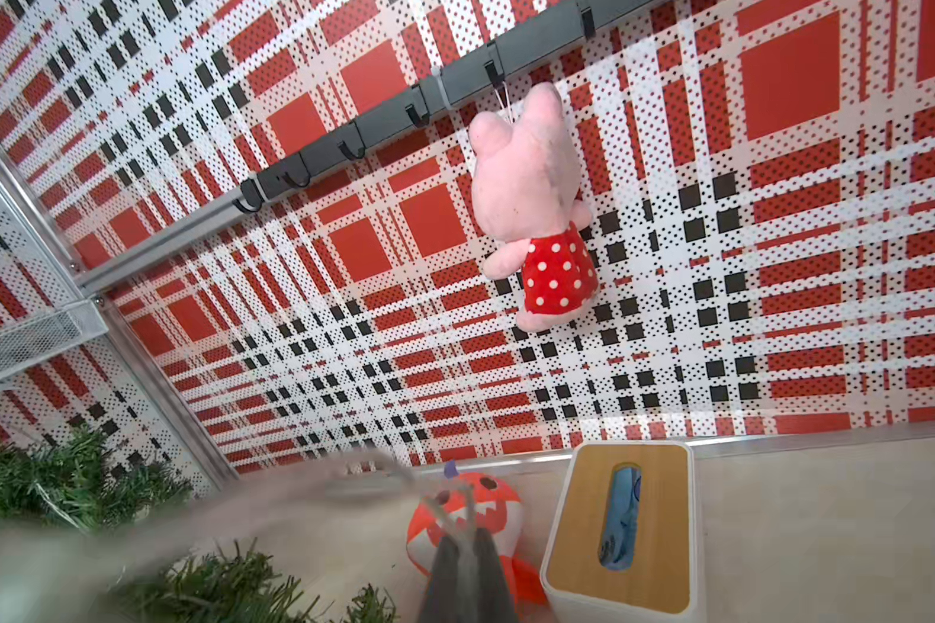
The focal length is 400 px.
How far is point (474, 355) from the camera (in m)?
0.58
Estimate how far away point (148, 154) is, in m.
0.55
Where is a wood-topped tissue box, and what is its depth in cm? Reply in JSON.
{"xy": [622, 523], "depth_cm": 37.3}
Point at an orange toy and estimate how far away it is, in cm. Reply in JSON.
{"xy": [495, 510], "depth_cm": 41.9}
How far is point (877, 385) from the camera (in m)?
0.43
